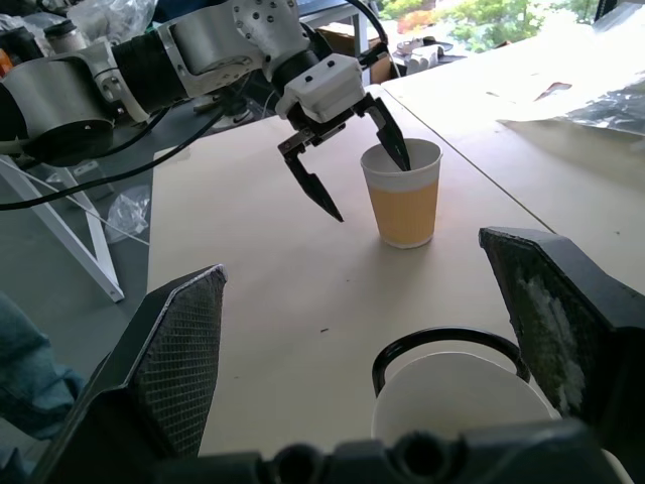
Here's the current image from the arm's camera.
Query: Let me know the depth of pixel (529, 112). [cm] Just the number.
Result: 55.9
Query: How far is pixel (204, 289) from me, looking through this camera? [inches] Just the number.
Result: 3.5
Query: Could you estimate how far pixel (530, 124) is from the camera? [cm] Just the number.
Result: 53.5
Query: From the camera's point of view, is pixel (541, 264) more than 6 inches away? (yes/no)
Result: no
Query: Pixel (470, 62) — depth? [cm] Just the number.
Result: 74.3
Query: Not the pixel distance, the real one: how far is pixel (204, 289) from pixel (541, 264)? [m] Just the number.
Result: 0.070
